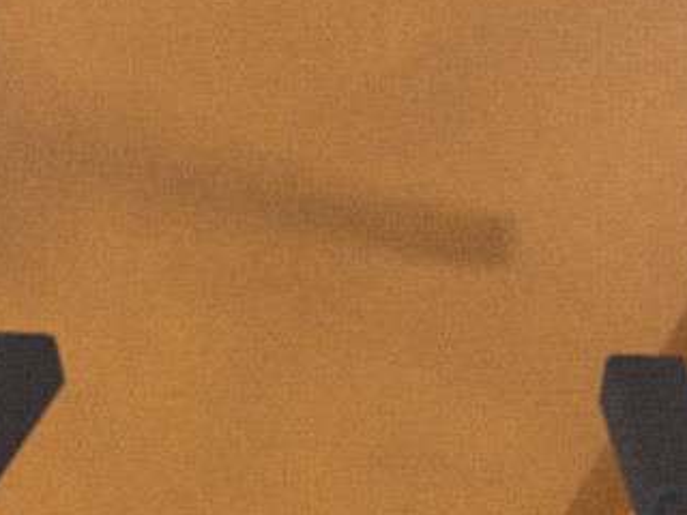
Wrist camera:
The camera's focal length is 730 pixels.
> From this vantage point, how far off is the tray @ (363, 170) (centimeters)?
11.2 cm
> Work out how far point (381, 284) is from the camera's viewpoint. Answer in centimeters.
12.1 cm
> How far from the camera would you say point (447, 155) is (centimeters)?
11.0 cm
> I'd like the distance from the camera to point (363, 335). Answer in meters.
0.126 m
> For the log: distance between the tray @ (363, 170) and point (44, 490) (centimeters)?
9.1 cm
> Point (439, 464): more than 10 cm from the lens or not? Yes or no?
yes
